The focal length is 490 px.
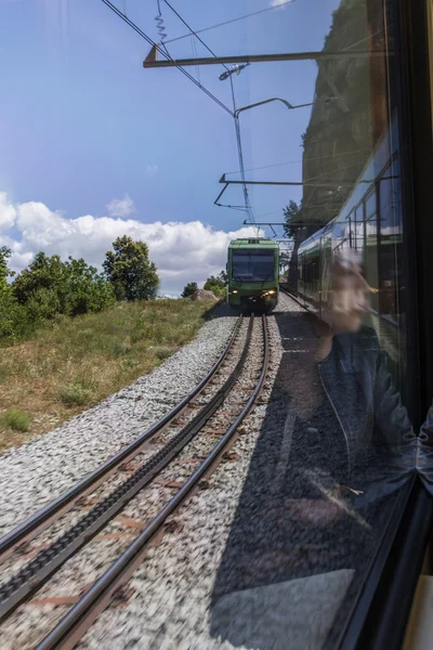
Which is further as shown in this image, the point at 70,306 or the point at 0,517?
the point at 70,306

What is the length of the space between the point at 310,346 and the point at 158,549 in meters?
8.73

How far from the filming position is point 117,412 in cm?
825

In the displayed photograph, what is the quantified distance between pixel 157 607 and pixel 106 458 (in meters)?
3.10

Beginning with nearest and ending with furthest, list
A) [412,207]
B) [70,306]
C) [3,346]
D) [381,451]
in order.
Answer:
1. [412,207]
2. [381,451]
3. [3,346]
4. [70,306]

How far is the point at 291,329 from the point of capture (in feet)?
51.3

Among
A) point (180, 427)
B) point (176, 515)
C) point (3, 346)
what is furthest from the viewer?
point (3, 346)

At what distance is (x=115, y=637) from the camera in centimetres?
259

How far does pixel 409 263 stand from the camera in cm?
265

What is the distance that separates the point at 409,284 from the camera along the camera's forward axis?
2688 mm

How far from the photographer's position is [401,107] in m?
2.60

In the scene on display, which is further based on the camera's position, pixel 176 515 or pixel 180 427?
pixel 180 427

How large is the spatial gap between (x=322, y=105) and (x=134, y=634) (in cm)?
430

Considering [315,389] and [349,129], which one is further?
[315,389]

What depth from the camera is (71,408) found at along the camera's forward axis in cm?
883

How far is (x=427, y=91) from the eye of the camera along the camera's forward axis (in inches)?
97.0

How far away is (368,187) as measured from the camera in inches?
139

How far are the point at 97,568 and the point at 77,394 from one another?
595cm

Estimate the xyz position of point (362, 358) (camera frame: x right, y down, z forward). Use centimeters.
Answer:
(121, 28, 405)

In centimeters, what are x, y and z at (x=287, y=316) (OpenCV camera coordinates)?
(273, -31, 1875)

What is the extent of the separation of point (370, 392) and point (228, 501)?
1672 millimetres

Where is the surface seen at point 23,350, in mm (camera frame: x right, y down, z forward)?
(-5974, 786, 15031)

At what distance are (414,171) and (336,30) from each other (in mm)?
2056
